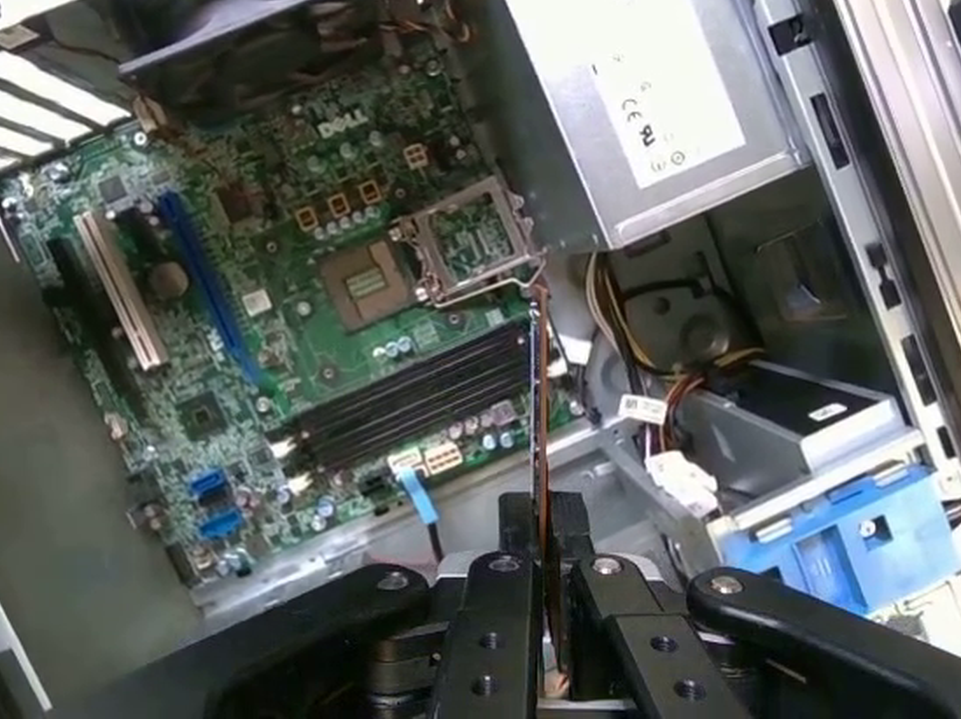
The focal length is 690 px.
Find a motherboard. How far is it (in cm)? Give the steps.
Position in the image: (282, 289)
Edge pixels: (92, 388), (517, 208)
Span in the image = sqrt((517 - 92)**2 + (388 - 208)**2) = 462 px
True span ~ 24.8 cm
Distance from the camera = focal length * true span / span in the image = 690 * 24.8 / 462 = 37.0 cm
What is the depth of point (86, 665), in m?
0.283
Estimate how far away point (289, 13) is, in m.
0.237
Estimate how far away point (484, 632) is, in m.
0.093
